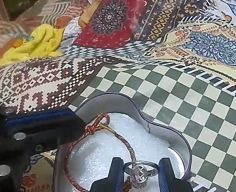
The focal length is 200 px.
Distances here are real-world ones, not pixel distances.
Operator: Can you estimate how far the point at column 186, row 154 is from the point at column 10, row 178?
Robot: 11.2 centimeters.
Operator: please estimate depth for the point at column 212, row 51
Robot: 27.5 centimeters.
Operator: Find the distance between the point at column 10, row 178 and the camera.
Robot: 7.2 centimeters.
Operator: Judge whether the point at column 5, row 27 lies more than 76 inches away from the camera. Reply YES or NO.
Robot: NO.
